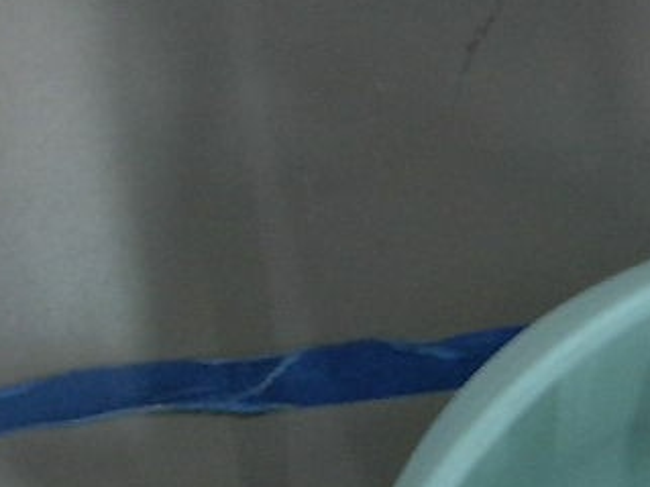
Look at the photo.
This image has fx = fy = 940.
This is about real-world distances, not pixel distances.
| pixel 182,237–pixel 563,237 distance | 6 cm |
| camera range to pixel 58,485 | 16 cm |
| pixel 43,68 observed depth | 15 cm |
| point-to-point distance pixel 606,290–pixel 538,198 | 2 cm |
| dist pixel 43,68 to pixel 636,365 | 10 cm |
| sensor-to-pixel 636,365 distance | 15 cm |
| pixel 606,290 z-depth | 15 cm |
